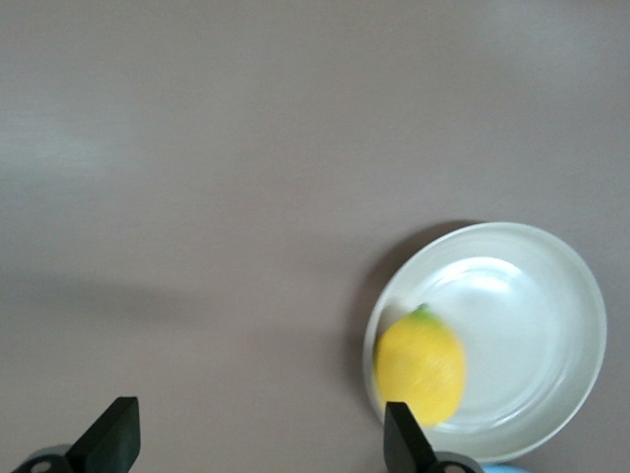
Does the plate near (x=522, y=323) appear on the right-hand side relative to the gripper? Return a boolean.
true

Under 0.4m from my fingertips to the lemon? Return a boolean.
true

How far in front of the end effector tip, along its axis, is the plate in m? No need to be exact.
The plate: 0.19m.

